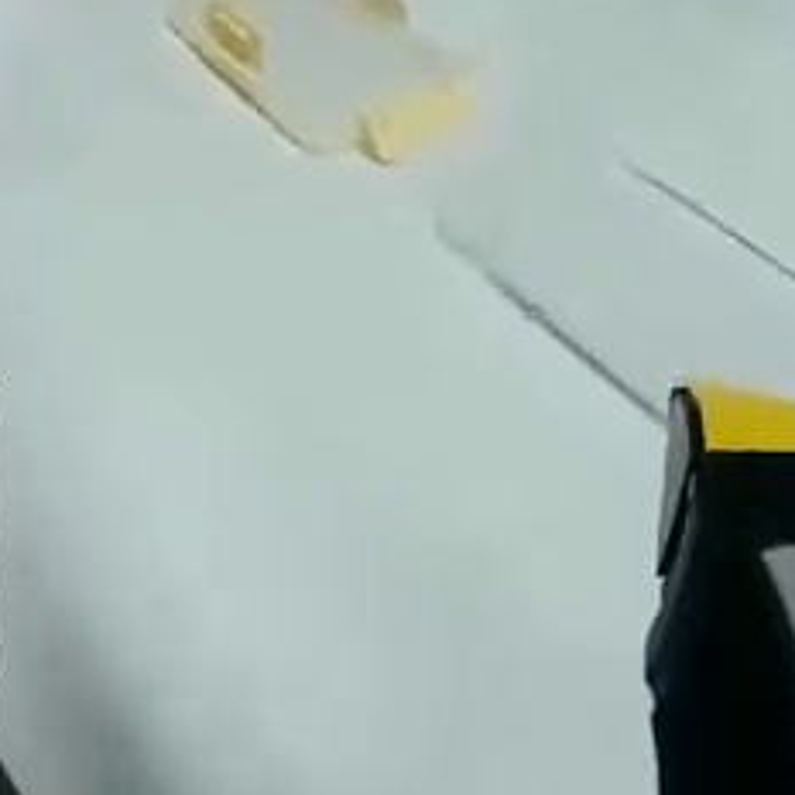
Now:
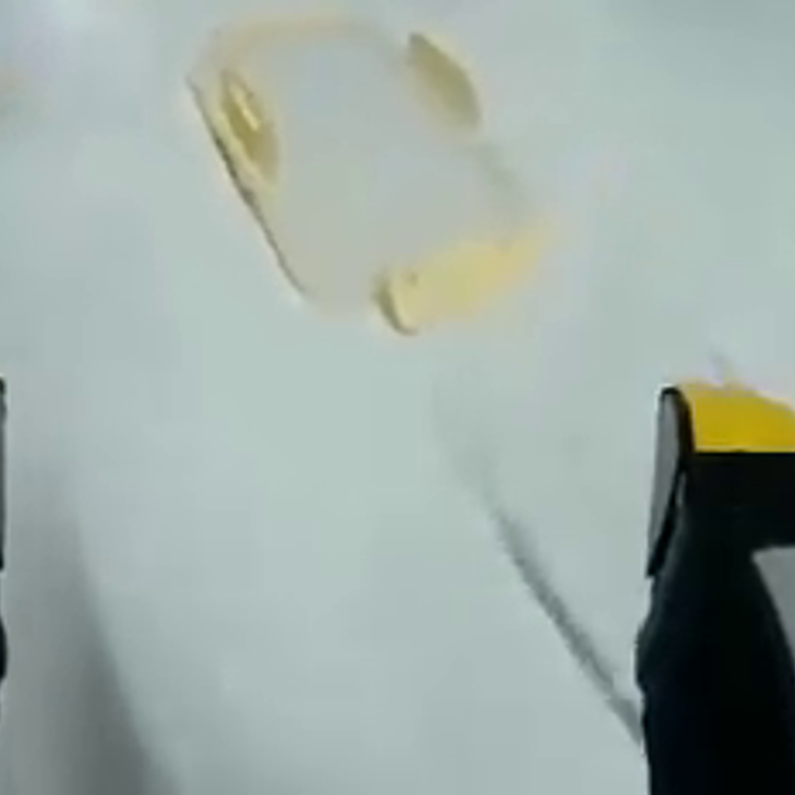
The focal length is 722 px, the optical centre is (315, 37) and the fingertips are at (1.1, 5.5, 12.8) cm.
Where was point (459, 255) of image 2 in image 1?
[413, 107]
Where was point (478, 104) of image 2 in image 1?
[404, 8]
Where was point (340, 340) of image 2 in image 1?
[340, 173]
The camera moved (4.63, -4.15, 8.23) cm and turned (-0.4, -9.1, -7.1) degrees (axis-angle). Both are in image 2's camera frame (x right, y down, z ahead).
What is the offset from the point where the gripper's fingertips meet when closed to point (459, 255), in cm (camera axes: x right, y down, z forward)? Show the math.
Same point in image 1: (413, 107)
Lens distortion: too large to triangulate
Depth ~ 26.4 cm
Right of the camera ~ 5.5 cm
Down from the camera ~ 8.4 cm
From the fingertips = (right, down, depth) - fingertips = (5.5, 8.4, 26.4) - (1.1, 5.5, 12.8) = (4.4, 2.9, 13.6) cm
Between the fingers? no
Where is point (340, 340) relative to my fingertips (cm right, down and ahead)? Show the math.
Same point in image 1: (340, 173)
Lens distortion: too large to triangulate
Depth ~ 23.3 cm
Right of the camera ~ 0.9 cm
Down from the camera ~ 10.4 cm
From the fingertips = (right, down, depth) - fingertips = (0.9, 10.4, 23.3) - (1.1, 5.5, 12.8) = (-0.2, 4.9, 10.5) cm
Between the fingers? no
